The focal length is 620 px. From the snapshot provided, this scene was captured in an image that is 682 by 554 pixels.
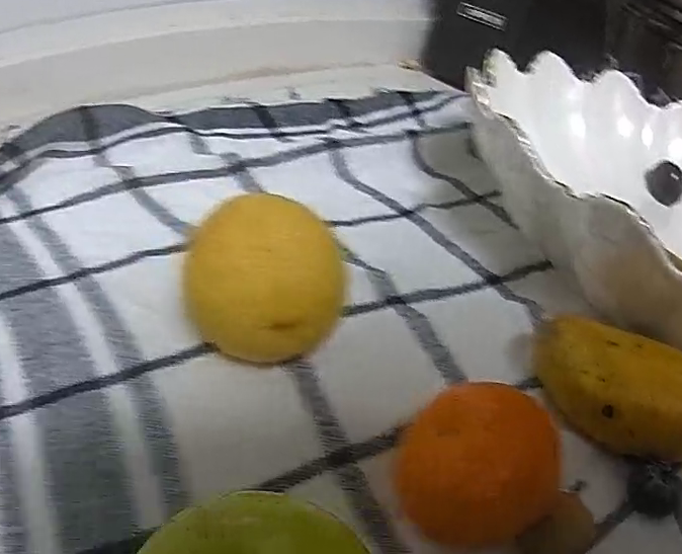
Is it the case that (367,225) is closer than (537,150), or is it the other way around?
(367,225)

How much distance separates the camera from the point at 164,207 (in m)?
0.290

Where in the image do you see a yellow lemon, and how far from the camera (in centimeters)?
(264, 278), 18.6 centimeters

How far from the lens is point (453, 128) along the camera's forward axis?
16.36 inches

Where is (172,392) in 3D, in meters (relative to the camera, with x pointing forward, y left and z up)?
(0.197, 0.055, -0.037)

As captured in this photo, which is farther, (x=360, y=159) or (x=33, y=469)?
(x=360, y=159)

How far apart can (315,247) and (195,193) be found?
0.126 meters

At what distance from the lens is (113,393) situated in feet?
0.634

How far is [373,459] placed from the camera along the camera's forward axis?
0.618 ft

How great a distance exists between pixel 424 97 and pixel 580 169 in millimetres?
123

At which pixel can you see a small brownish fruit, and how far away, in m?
[560, 528], 0.158 m

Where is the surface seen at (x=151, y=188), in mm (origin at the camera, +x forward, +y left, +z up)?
(302, 93, 47)

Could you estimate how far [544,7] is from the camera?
1.489ft

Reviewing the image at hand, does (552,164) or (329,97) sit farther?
(329,97)

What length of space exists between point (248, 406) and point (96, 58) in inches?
11.49

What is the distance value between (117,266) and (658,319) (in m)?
0.218

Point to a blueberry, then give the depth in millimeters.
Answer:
[656, 487], 182 millimeters

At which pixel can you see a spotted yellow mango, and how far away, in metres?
(628, 389), 0.192 metres

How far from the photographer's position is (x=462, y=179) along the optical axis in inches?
14.12

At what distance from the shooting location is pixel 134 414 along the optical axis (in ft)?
0.615

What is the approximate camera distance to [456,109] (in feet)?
1.427
